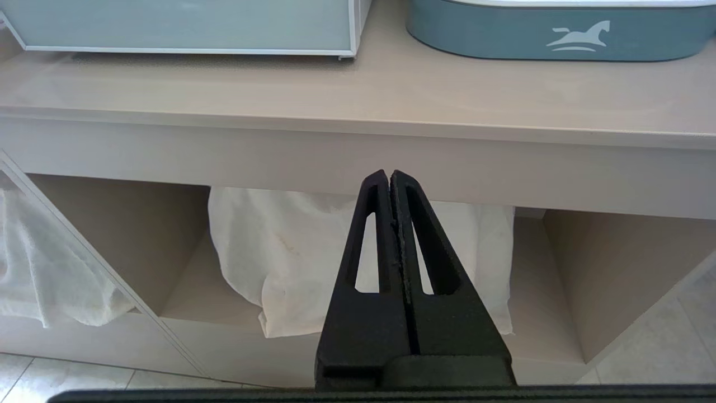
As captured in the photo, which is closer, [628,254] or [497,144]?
[497,144]

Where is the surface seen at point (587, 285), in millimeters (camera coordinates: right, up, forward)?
(411, -151, 648)

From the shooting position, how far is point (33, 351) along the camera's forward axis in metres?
1.02

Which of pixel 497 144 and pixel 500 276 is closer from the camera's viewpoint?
pixel 497 144

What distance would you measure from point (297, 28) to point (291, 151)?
0.12m

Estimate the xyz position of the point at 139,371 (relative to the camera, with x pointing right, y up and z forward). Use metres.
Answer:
(-0.628, -0.487, 1.031)

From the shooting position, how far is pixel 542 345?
2.178 feet

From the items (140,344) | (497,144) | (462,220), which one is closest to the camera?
(497,144)

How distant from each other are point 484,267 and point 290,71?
43.4 cm

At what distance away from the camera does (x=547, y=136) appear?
305 mm

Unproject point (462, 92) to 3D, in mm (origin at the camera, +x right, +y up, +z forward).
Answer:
(98, 103, 343)

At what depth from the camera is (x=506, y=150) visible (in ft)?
1.06

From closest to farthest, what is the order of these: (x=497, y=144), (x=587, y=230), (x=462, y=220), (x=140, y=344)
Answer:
(x=497, y=144), (x=462, y=220), (x=587, y=230), (x=140, y=344)

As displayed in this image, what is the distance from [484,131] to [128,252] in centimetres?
62.4

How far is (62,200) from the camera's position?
50.4 centimetres

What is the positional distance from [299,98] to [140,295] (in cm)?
55.3

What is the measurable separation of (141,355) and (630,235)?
3.578ft

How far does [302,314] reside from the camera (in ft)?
2.23

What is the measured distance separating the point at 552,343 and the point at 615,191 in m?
0.43

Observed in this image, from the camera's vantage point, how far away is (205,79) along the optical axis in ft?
1.22

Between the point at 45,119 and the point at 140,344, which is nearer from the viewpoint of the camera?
the point at 45,119

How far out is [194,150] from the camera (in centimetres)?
37.0

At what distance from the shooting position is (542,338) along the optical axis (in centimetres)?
67.1
